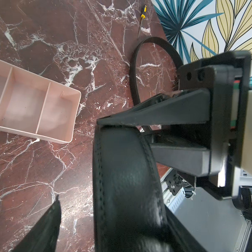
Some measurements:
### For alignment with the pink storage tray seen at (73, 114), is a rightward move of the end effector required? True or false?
False

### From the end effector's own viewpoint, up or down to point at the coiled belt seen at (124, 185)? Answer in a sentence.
In the wrist camera frame, the gripper points at the coiled belt seen at (124, 185) by going up.

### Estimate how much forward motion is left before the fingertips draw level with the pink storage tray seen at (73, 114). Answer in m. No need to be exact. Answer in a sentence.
Ignoring sideways offset, the pink storage tray seen at (73, 114) is ahead of the fingertips along the tool axis by 0.29 m.

